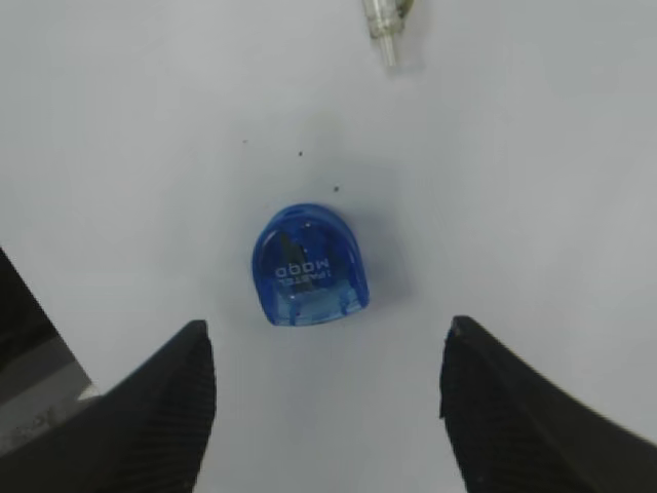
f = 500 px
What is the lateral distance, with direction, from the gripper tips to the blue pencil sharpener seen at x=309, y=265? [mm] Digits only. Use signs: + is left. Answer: +5
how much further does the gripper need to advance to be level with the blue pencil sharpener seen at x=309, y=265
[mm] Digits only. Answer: 45
